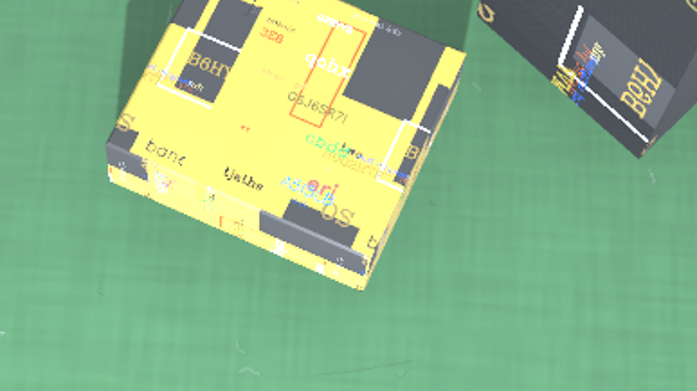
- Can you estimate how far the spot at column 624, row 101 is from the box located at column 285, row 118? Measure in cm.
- about 10 cm
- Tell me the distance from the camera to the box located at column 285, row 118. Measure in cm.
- about 55 cm
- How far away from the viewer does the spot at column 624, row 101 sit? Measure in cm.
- about 56 cm
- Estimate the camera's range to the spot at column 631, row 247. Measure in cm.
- about 57 cm
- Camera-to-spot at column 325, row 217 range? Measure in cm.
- about 54 cm
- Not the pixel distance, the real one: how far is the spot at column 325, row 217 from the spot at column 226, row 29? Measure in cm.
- about 6 cm
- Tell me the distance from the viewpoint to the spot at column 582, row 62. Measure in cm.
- about 56 cm
